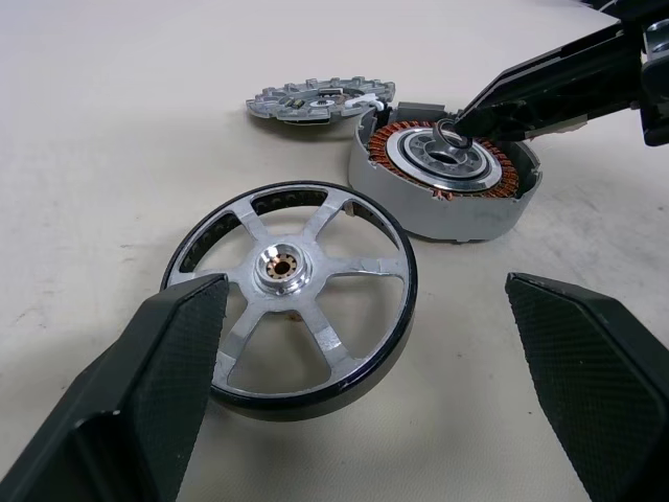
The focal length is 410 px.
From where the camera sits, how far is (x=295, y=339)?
0.458ft

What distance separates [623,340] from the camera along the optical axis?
0.066 meters

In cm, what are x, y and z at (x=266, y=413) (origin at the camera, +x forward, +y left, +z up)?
(10.6, 1.7, -4.1)

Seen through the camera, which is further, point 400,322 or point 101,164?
point 101,164

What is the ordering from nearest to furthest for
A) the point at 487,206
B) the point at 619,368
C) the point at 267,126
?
the point at 619,368 → the point at 487,206 → the point at 267,126

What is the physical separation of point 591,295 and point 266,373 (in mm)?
92

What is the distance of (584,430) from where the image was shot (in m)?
0.073

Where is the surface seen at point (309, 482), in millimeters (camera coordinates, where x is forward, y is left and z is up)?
(109, 6, -61)

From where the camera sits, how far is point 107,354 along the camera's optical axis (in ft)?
0.213

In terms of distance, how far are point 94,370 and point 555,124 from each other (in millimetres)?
180

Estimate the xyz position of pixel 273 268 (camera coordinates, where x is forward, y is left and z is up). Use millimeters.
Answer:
(129, 19, -5)

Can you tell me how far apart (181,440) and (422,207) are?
12.9cm

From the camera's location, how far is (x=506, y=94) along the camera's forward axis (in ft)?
0.567

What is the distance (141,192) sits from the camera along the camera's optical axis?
183mm

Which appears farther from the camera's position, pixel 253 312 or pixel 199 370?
pixel 253 312

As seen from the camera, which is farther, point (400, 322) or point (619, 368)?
point (400, 322)

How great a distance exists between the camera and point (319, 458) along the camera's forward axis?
0.113 metres

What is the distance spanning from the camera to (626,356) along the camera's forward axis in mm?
63

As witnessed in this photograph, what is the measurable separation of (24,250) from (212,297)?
0.348ft

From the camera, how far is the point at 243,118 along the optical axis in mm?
240

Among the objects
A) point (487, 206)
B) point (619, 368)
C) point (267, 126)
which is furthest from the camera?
point (267, 126)

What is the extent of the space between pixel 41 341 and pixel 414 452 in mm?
118

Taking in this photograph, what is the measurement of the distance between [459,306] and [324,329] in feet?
0.214
